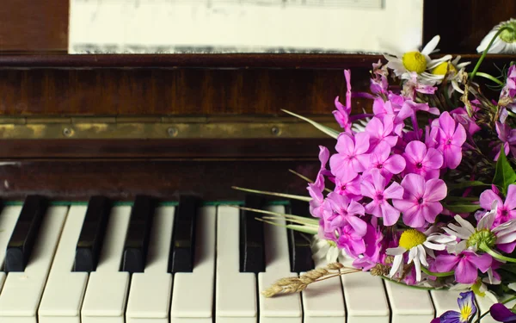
depth from camera for the white piano key at (445, 301)
(Unit: centimetres)

60 centimetres.

Guess how far the purple flower at (449, 139) is from the lens. (Unit: centimetres)

54 centimetres.

Would you say the white daisy flower at (415, 250) is behind the black piano key at (184, 235), depth-wise, from the camera's view?

No.

